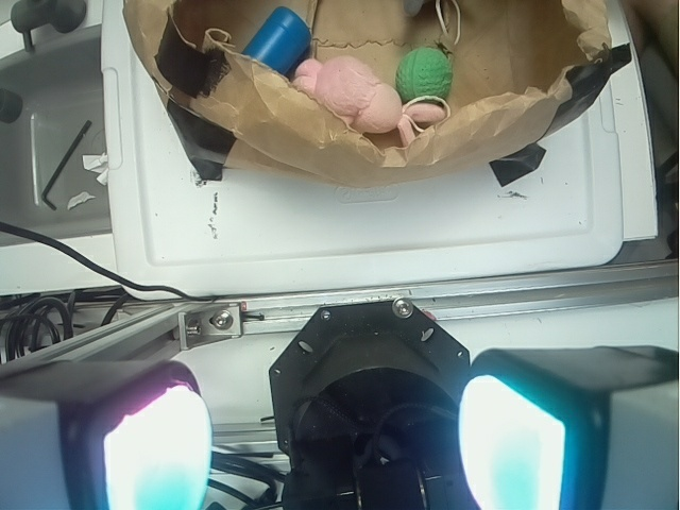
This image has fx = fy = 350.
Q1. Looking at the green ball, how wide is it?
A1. 4.0 cm

